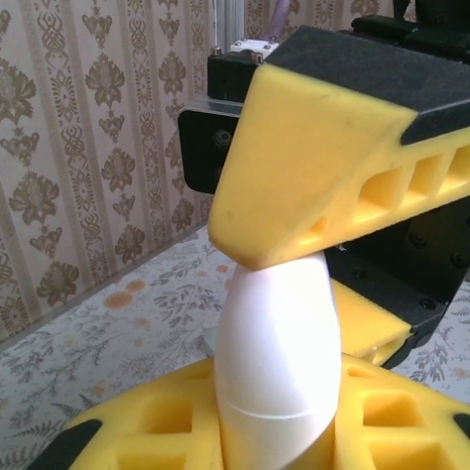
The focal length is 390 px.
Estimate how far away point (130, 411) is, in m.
0.064
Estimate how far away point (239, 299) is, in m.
0.063
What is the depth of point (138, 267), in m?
0.691
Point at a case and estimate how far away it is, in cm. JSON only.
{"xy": [271, 361], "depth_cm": 5.7}
